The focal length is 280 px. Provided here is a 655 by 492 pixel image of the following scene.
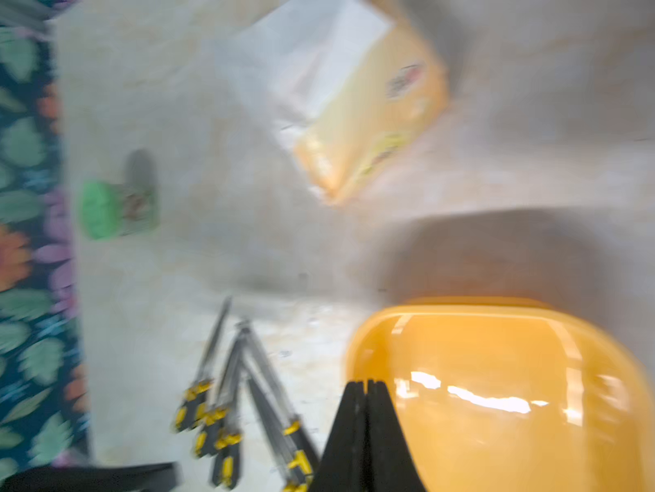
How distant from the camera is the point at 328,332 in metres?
0.274

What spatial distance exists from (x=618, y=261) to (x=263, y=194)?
29.8cm

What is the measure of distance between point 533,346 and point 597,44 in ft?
0.627

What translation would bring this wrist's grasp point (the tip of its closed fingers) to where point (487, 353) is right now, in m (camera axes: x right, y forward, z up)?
(0.112, 0.105, -0.028)

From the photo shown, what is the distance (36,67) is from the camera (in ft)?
1.749

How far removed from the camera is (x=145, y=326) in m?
0.436

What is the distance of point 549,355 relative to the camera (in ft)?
0.586

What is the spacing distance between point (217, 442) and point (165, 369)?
13.1cm

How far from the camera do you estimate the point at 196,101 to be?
346 mm

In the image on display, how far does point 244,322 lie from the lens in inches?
13.03

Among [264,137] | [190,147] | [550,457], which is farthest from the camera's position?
[190,147]

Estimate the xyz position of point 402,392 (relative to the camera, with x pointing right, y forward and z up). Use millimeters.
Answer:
(67, 237, -119)

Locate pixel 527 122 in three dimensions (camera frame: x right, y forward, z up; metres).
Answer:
(0.141, 0.177, 0.081)

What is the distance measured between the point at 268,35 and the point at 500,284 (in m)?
0.258

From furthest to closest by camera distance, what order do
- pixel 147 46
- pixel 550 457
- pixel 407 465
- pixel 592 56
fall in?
pixel 147 46 > pixel 550 457 > pixel 592 56 > pixel 407 465

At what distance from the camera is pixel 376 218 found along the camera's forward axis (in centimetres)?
23.9

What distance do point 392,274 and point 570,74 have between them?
0.589 feet

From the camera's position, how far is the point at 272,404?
32.0cm

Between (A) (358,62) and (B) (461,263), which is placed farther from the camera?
(B) (461,263)

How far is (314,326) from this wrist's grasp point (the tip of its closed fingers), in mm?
189

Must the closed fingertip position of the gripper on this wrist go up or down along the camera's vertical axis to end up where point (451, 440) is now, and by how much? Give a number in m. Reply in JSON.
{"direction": "down", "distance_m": 0.100}

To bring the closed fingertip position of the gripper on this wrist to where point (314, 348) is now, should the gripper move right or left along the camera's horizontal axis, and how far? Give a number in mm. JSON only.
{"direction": "left", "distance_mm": 22}

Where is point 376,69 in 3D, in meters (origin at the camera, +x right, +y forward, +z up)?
(0.033, 0.177, 0.108)

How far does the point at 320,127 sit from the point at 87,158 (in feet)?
1.548

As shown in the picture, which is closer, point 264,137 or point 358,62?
point 358,62

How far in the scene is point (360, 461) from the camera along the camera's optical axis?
6.4cm

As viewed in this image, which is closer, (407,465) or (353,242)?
(407,465)
